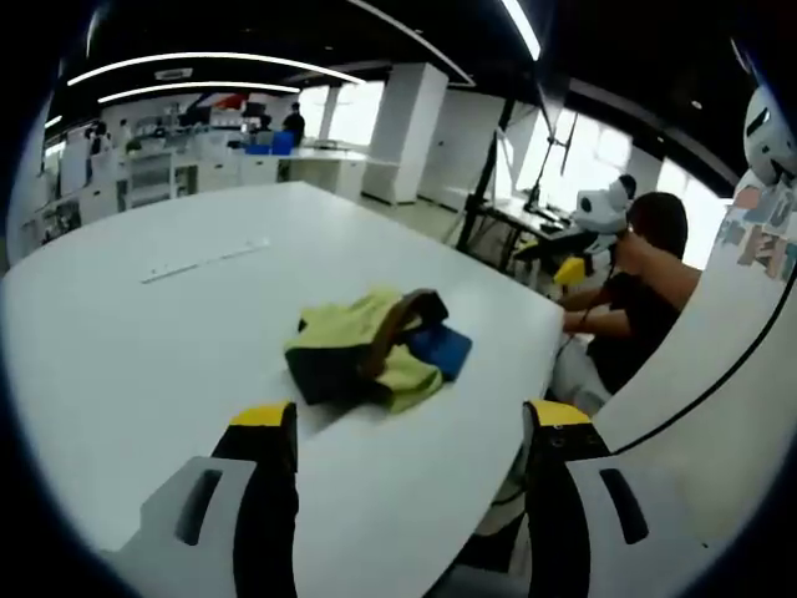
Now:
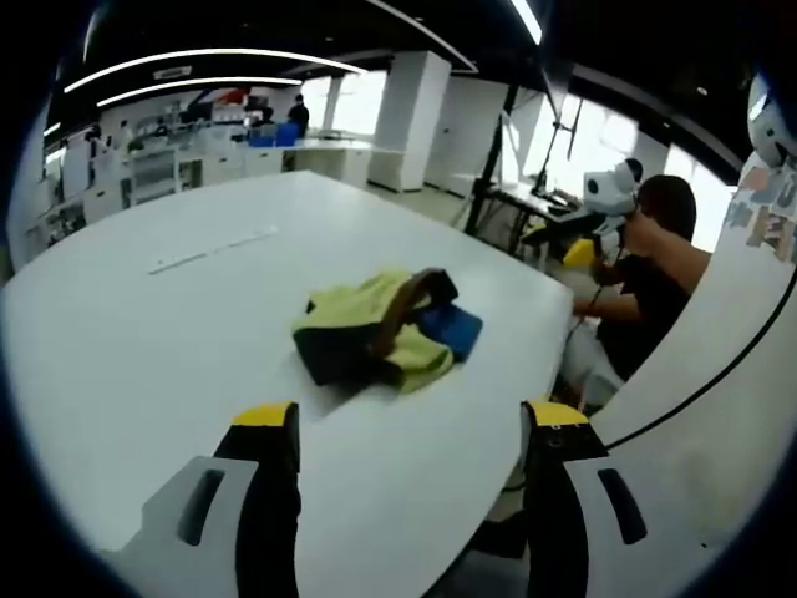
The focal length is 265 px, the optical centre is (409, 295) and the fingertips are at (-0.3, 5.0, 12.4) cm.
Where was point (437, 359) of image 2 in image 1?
[427, 380]
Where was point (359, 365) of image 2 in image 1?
[349, 386]
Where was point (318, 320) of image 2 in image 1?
[309, 340]
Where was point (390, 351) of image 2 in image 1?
[380, 372]
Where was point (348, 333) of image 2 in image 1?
[338, 353]
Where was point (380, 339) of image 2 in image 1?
[370, 360]
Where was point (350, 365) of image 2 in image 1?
[340, 385]
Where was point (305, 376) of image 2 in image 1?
[297, 395]
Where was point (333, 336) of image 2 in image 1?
[324, 357]
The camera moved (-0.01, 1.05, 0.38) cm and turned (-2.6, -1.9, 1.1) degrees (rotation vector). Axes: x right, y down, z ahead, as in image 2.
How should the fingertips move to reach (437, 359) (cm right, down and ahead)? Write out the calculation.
In image 1: (427, 380)
Lens distortion: small
With the camera's turn undone = (427, 380) rotated by (2.6, 1.9, -1.1) degrees = (437, 367)
Disparity in y = 367 - 359 = 8 px, too small to triangulate
Depth by eye ≈ 29.0 cm
Right of the camera ≈ 3.2 cm
Down from the camera ≈ 7.1 cm
Offset = (right, down, depth) - fingertips = (3.2, 7.1, 29.0) - (-0.3, 5.0, 12.4) = (3.5, 2.1, 16.6) cm
Is that point where the fingertips would close? no
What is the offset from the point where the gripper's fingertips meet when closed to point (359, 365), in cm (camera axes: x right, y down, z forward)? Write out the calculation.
In image 1: (349, 386)
Lens distortion: small
With the camera's turn undone = (349, 386) rotated by (2.6, 1.9, -1.1) degrees = (361, 373)
Disparity in y = 373 - 365 = 8 px, too small to triangulate
Depth by eye ≈ 25.0 cm
Right of the camera ≈ -4.9 cm
Down from the camera ≈ 6.9 cm
Offset = (right, down, depth) - fingertips = (-4.9, 6.9, 25.0) - (-0.3, 5.0, 12.4) = (-4.6, 1.9, 12.6) cm
Is that point where the fingertips would close? no
